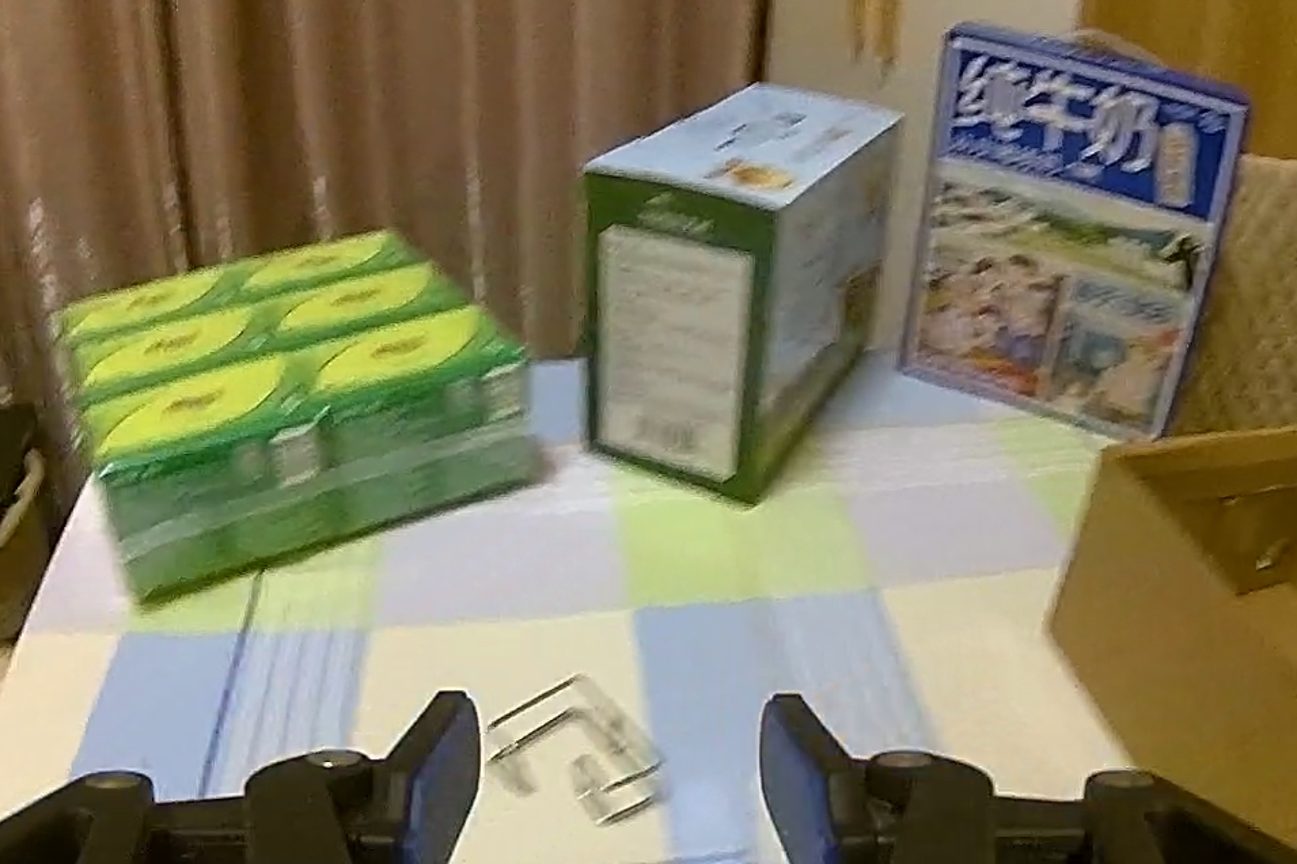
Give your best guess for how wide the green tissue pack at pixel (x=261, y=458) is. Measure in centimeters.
My estimate is 11.6 cm.
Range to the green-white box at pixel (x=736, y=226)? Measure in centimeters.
That's 55.3 cm.
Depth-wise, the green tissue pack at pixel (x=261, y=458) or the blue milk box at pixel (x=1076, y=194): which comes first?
It's the green tissue pack.
